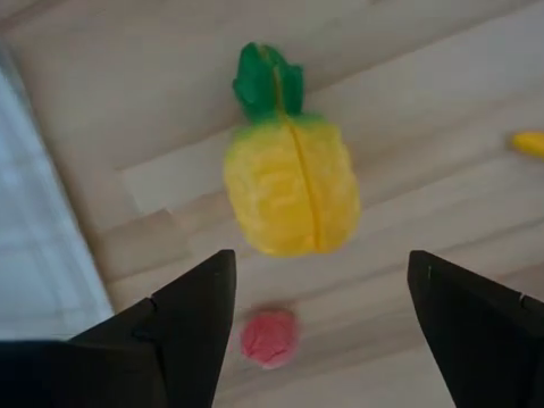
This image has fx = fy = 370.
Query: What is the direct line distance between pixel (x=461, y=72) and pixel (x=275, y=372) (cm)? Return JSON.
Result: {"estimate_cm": 17.5}
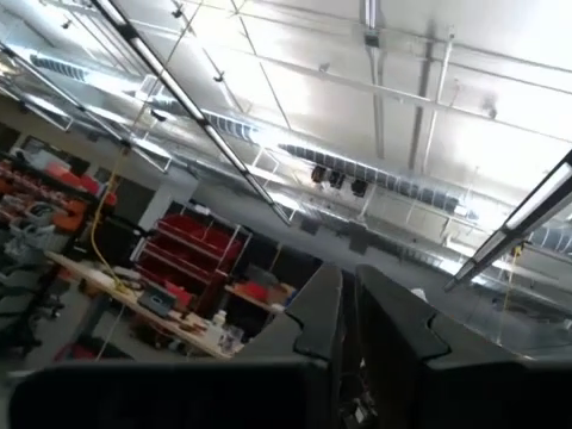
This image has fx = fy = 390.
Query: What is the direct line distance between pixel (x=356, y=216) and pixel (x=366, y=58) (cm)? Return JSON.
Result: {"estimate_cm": 242.9}
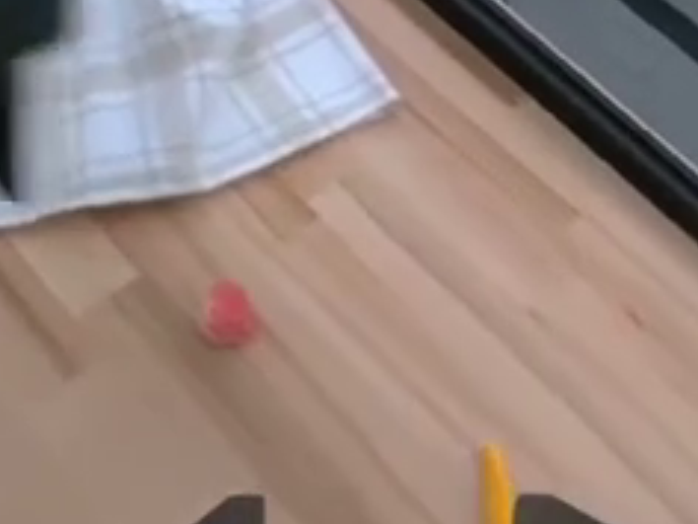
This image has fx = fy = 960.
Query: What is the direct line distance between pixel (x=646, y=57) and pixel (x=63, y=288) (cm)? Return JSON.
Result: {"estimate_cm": 149.0}
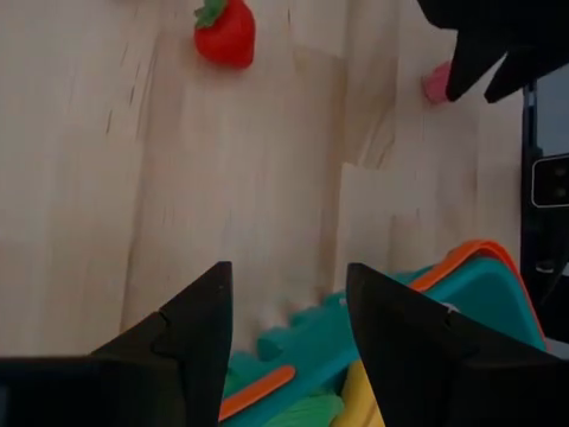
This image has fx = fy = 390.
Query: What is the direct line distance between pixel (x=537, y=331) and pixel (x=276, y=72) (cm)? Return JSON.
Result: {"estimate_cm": 22.9}
